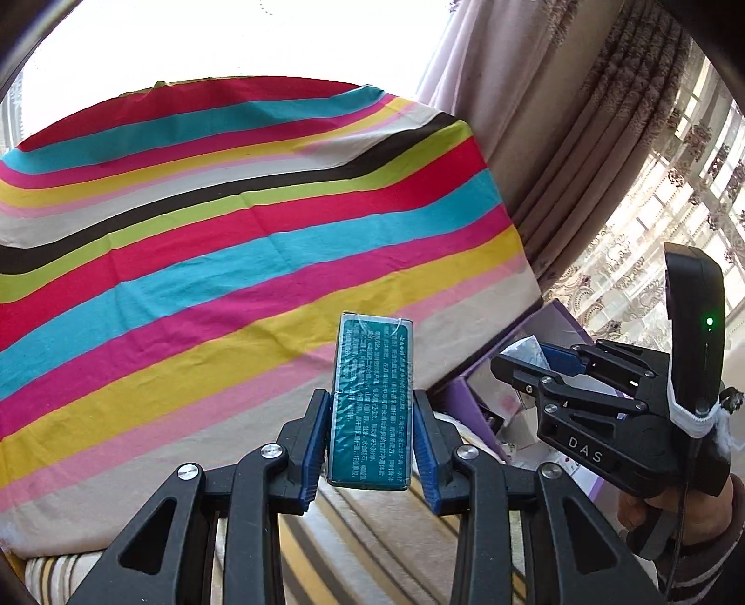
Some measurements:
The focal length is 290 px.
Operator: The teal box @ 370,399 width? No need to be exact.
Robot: 3 centimetres
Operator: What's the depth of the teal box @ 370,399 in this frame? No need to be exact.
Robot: 10 centimetres
